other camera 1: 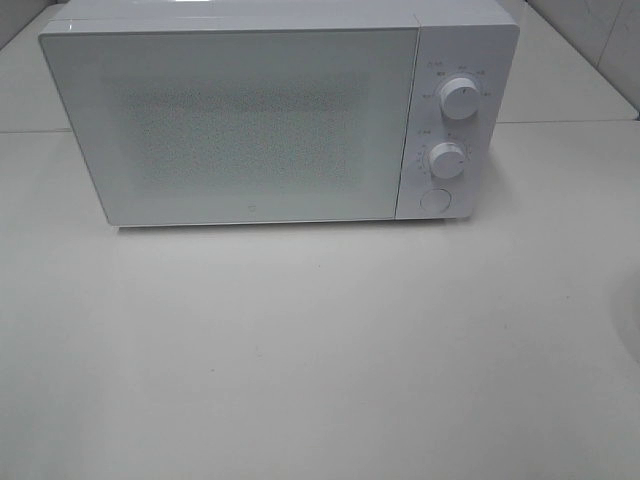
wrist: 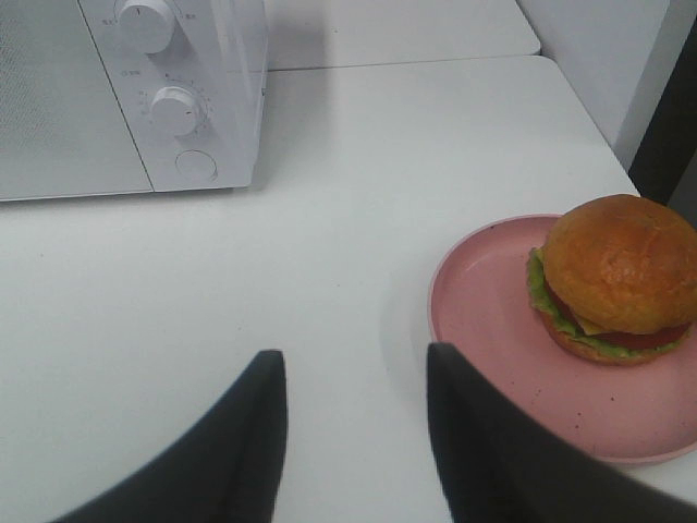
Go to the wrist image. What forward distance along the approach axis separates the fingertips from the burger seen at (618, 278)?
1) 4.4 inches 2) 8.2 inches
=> 2) 8.2 inches
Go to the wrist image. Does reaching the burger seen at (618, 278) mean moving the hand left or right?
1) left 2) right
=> 2) right
